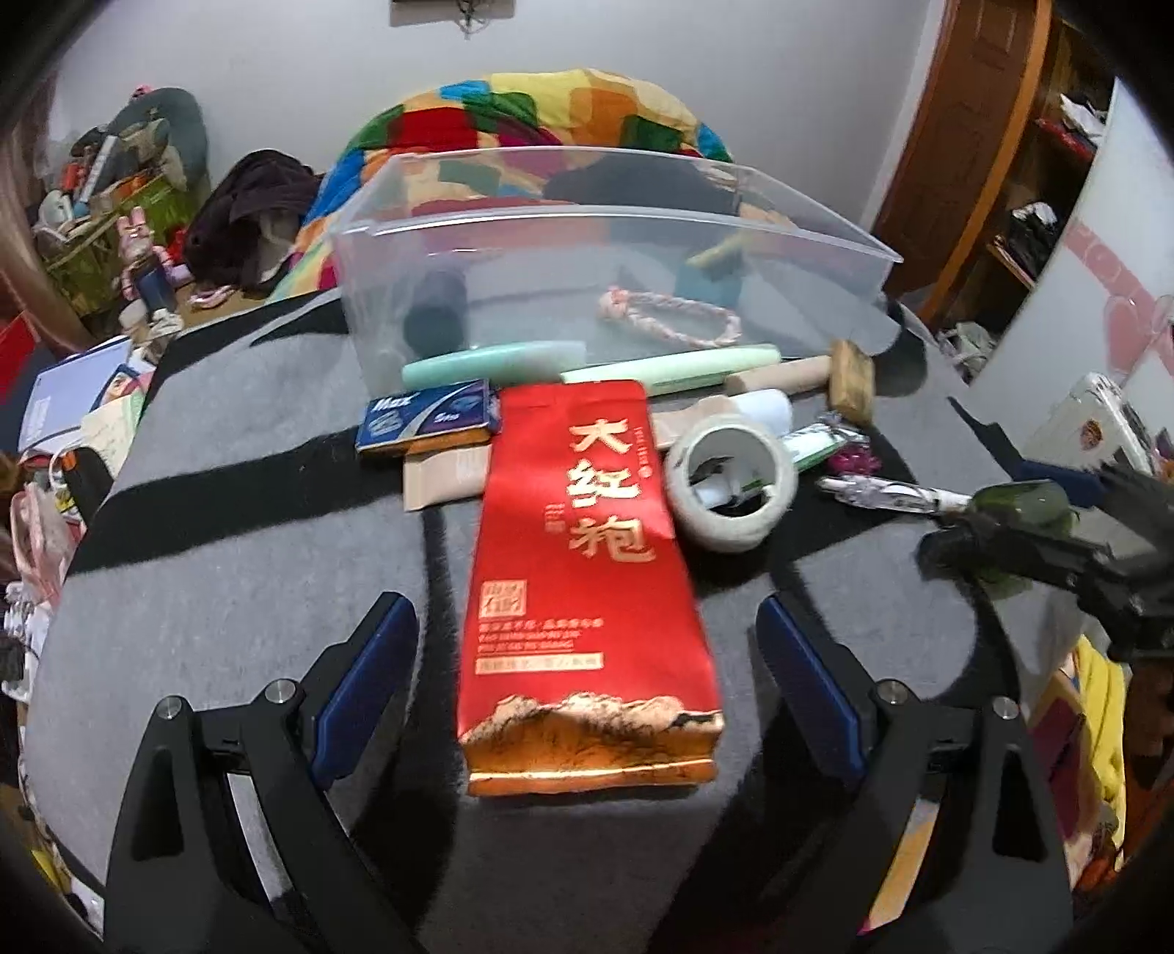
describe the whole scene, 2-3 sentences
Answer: A grey and black cloth-covered surface holds a red and gold packet, a white tape roll, a small blue box, some tubes and a pen, with a clear plastic bin behind them. Two black gripper jaws with blue pads reach in from the bottom, and another dark gripper is at the right edge. The room behind has a colourful patchwork-style blanket, a pale wall, a wooden door and piles of household stuff.
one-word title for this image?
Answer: Clutter
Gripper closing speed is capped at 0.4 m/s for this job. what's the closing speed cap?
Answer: The cap is 0.4 m/s.
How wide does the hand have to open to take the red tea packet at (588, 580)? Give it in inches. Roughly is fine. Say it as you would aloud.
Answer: two inches
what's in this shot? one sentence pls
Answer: A gripper's two jaws are open around a red packet with gold Chinese characters, lying on a grey and black cloth surface with small items and a clear plastic bin behind it.
